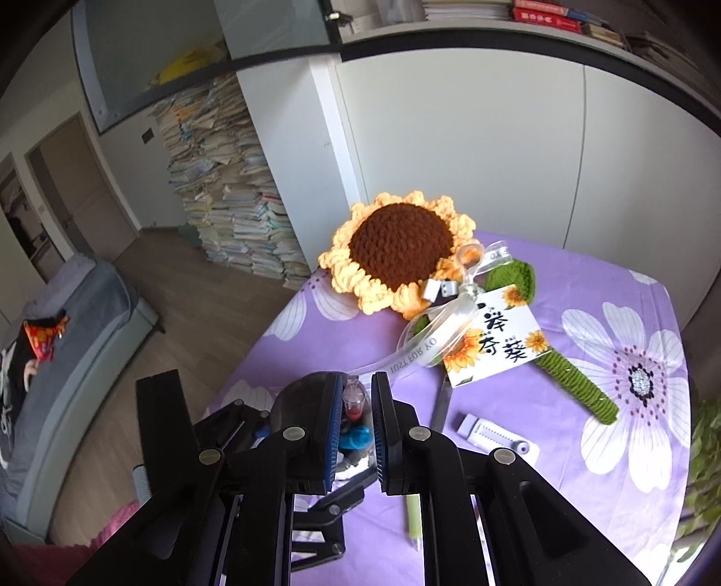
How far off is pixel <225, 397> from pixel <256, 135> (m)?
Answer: 0.777 metres
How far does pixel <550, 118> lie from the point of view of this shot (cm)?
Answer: 33.9 centimetres
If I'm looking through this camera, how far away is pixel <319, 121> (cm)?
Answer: 52.3 centimetres
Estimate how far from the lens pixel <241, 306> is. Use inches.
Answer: 48.3 inches
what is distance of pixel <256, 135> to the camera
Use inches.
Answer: 27.6 inches
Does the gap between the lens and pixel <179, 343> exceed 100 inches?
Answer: no
